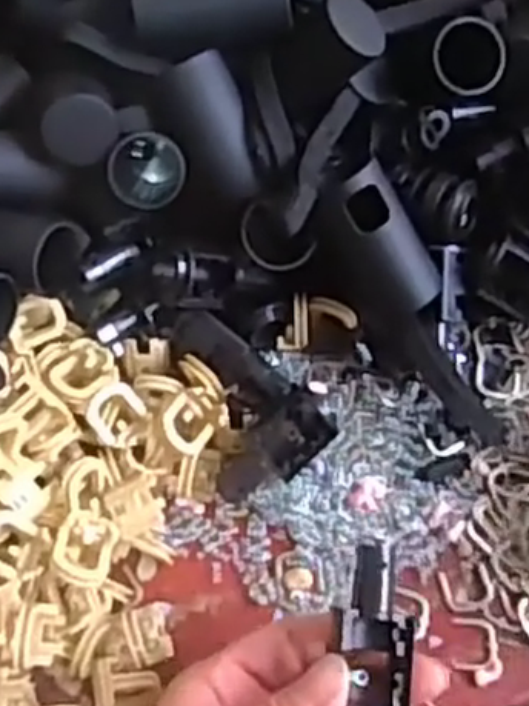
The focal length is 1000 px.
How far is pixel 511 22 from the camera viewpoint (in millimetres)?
407

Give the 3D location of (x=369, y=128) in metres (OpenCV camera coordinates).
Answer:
(0.044, -0.093, 0.409)

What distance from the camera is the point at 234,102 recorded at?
390 millimetres

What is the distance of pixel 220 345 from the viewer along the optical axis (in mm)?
413

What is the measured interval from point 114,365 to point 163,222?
0.07 metres

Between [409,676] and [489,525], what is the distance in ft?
0.32

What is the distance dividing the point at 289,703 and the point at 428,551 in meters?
0.12

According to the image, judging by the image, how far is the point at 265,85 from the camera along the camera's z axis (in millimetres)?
388

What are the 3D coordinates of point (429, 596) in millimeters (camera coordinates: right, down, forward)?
(65, 94, 407)

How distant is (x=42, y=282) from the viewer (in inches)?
15.48

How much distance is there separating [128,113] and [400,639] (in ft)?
0.72

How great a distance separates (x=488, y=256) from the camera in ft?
1.33

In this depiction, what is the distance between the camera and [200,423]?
40.7 centimetres

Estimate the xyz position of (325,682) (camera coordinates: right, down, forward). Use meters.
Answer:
(0.018, 0.098, 0.315)

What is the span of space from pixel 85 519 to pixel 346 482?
0.347 feet

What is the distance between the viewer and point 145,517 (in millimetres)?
389

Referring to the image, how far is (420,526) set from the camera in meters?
0.41
